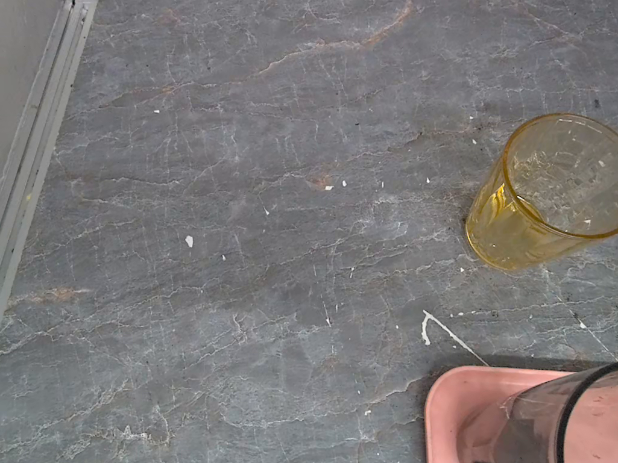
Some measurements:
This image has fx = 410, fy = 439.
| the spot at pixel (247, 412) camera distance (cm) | 29.2 |
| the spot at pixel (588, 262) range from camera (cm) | 35.0 |
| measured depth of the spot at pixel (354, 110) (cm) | 40.0 |
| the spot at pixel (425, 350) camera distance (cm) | 31.6 |
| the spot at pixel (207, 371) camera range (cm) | 30.1 |
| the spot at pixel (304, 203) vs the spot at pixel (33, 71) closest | spot at pixel (304, 203) |
